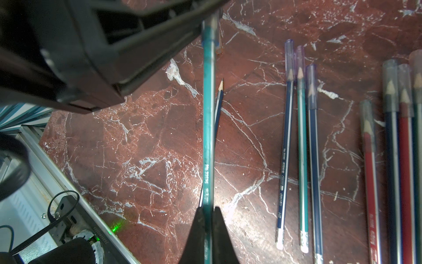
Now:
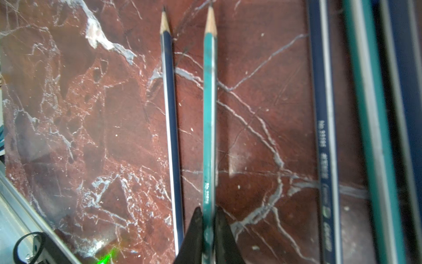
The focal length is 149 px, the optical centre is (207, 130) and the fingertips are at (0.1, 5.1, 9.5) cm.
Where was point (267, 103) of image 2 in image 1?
[264, 136]
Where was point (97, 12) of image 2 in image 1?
[178, 63]
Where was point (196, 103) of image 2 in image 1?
[229, 128]
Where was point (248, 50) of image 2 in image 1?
[259, 111]
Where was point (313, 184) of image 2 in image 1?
[278, 176]
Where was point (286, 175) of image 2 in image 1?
[267, 171]
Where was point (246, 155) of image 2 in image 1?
[250, 158]
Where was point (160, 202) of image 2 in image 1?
[192, 178]
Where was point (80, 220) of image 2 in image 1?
[117, 187]
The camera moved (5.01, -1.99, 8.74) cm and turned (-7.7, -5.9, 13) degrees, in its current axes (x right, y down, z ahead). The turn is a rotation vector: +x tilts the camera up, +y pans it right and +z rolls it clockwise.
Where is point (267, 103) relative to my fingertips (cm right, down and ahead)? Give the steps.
In image 1: (264, 136)
Lens distortion: small
Without the rotation = (264, 136) rotated by (7.7, 5.9, -13) degrees = (280, 100)
Parallax in x = 280 - 267 = 13 px
Pixels from centre = 280 - 207 = 73 px
Depth = (focal length * move right - pixels from centre * move ahead) / parallax = (149 * 5.01 - 73 * 8.74) / 13 = (746.49 - 638.02) / 13 = 108.47 / 13 = 8.3 cm
Right of the camera = (x - centre x) * depth / focal length = (267 - 207) * 8.3 / 149 = 3.3 cm
Down from the camera = (y - centre y) * depth / focal length = (103 - 130) * 8.3 / 149 = -1.5 cm
From the fingertips = (right, down, depth) - fingertips = (3.3, -1.5, 8.3) - (0.1, 5.1, 9.5) = (3.2, -6.6, -1.2) cm
Is that point where the fingertips would close? no
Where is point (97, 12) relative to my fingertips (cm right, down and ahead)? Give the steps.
In image 1: (178, 63)
Lens distortion: small
Without the rotation = (178, 63) rotated by (7.7, 5.9, -13) degrees = (175, 46)
Parallax in x = 175 - 97 = 78 px
Pixels from centre = 175 - 207 = -32 px
Depth = (focal length * move right - pixels from centre * move ahead) / parallax = (149 * 5.01 - (-32) * 8.74) / 78 = (746.49 - (-279.68)) / 78 = 1026.17 / 78 = 13.2 cm
Right of the camera ≈ -9.8 cm
Down from the camera ≈ -9.8 cm
From the fingertips = (right, down, depth) - fingertips = (-9.8, -9.8, 13.2) - (0.1, 5.1, 9.5) = (-9.9, -14.9, 3.7) cm
Is that point where the fingertips would close? no
